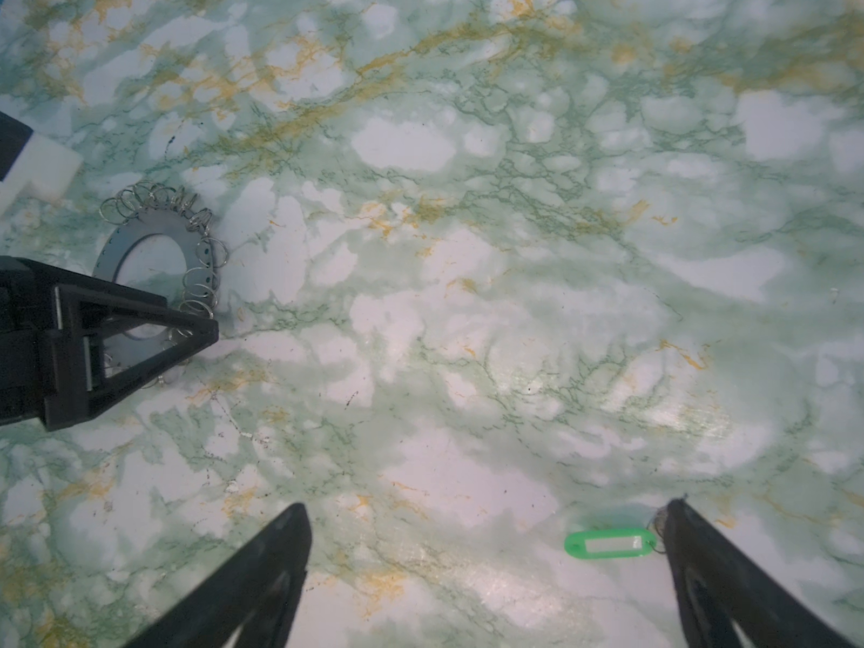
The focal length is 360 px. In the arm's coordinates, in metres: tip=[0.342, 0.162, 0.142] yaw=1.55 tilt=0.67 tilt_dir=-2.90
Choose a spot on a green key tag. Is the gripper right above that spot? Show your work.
Green key tag: pixel (613, 543)
Going straight down, the gripper lands at: (522, 448)
Gap right in the image ≈ 0.049 m
Gap up in the image ≈ -0.045 m
Image right, in the arm's axes = (cos(yaw), sin(yaw)) = (cos(1.55), sin(1.55)) = (0.021, 1.000)
Image up, in the arm's axes = (-sin(yaw), cos(yaw)) = (-1.000, 0.021)
Move = gap right · image right + gap up · image up = 0.049 · (0.021, 1.000) + (-0.045) · (-1.000, 0.021) = (0.046, 0.048) m
Target = tip + move = (0.342, 0.162) + (0.046, 0.048) = (0.388, 0.210) m
Distance to move = √(0.046² + 0.048²) = 0.066 m
Lined up (within 0.02 m)? 0.066 ≥ 0.02, so no
